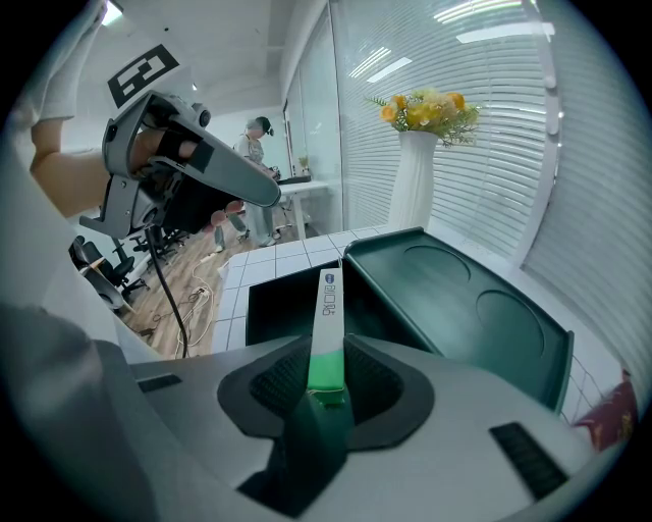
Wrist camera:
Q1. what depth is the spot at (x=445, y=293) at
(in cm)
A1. ~12.5 cm

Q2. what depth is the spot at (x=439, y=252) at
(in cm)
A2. ~18.0 cm

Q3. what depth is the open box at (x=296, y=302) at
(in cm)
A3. ~19.7 cm

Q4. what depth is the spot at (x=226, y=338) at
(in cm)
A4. ~16.5 cm

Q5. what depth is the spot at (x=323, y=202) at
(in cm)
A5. ~167.3 cm

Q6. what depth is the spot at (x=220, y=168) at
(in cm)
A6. ~8.8 cm

